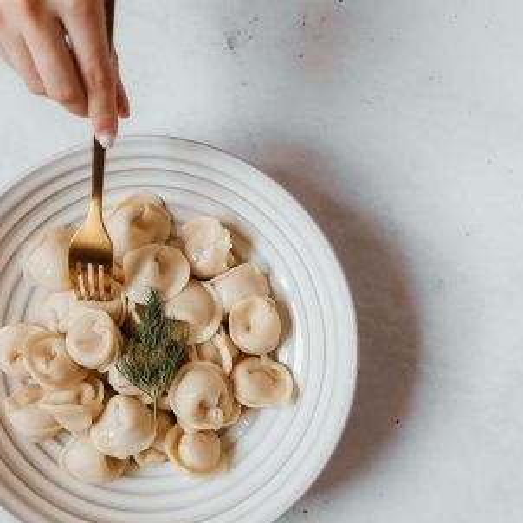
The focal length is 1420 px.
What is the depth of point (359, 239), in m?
0.878
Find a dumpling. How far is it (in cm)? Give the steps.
Pixel: (203, 397)
Endpoints: (180, 368), (225, 425)
Span in pixels = √((225 − 180)² + (425 − 368)²) = 73 px
Actual span ≈ 4.2 cm
Distance from the camera = focal length × actual span ÷ span in pixels = 1420 × 4.2 ÷ 73 = 81.7 cm
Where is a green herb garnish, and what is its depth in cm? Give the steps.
Pixel: (153, 350)
Endpoints: (153, 413), (154, 291)
Span in pixels = √((154 − 153)² + (413 − 291)²) = 122 px
Actual span ≈ 7.1 cm
Distance from the camera = focal length × actual span ÷ span in pixels = 1420 × 7.1 ÷ 122 = 82.6 cm
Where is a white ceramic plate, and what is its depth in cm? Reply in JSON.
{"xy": [154, 490], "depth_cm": 84.3}
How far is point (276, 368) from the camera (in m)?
0.836
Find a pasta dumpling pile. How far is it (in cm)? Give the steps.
Pixel: (103, 329)
Endpoints: (9, 419), (265, 284)
Span in pixels = √((265 − 9)² + (419 − 284)²) = 289 px
Actual span ≈ 17.0 cm
Distance from the camera = focal length × actual span ÷ span in pixels = 1420 × 17.0 ÷ 289 = 83.5 cm
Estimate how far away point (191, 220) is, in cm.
84.9
